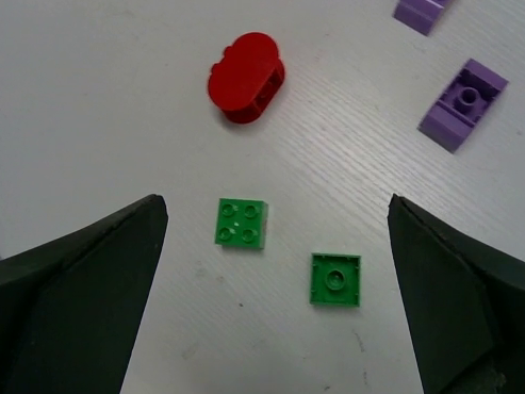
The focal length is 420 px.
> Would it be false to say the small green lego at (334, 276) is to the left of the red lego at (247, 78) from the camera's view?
yes
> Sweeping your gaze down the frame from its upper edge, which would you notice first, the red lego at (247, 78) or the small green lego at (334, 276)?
the red lego
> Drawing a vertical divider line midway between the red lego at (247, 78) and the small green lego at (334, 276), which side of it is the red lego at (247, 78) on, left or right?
left
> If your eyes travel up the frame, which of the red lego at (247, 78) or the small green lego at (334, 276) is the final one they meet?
the red lego
